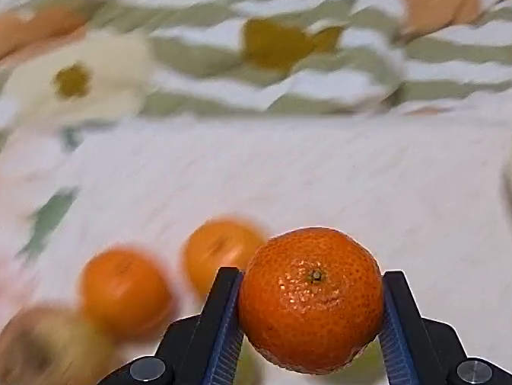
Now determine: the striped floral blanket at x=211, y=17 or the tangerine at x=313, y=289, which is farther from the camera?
the striped floral blanket
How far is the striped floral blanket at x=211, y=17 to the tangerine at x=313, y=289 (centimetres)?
roughly 79.7 cm
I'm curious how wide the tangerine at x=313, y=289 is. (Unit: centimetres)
roughly 3.3 cm
